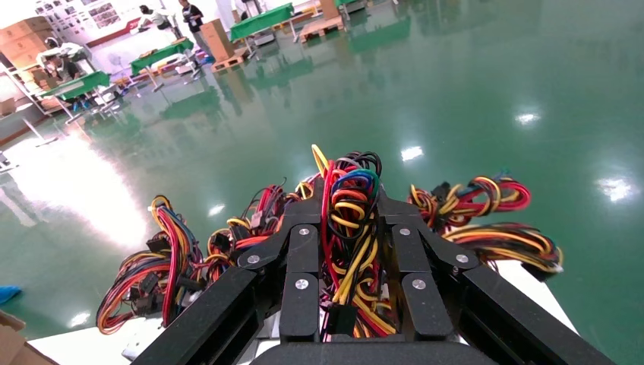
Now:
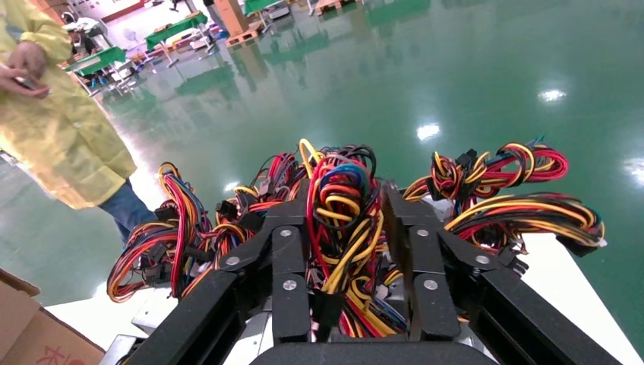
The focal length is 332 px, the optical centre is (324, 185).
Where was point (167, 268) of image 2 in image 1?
[158, 299]
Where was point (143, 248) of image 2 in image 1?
[135, 279]
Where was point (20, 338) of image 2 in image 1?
out of view
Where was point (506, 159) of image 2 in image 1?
[476, 190]
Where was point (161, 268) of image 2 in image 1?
[152, 298]
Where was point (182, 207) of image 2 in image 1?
[174, 238]
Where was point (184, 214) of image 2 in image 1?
[177, 244]
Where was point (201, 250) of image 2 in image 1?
[193, 280]
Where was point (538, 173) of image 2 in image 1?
[505, 204]
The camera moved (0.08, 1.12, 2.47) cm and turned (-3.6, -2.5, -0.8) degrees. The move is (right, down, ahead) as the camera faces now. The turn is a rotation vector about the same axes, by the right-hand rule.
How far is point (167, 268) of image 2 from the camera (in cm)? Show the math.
In image 1: (158, 299)
Lens distortion: small
Corrected for the turn = (158, 299) rotated by (3.6, 2.5, 0.8) degrees = (177, 272)
Disparity in x = 177 - 167 = 10 px
Pixels from centre = 177 - 324 = -147 px
Depth = (focal length * move right - pixels from centre * move ahead) / disparity = (332 * 0.08 - (-147) * 2.47) / 10 = (26.56 - (-363.09)) / 10 = 389.65 / 10 = 39.0 cm
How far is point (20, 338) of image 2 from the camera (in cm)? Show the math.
In image 1: out of view, so can't triangulate
Depth ≈ 40.8 cm
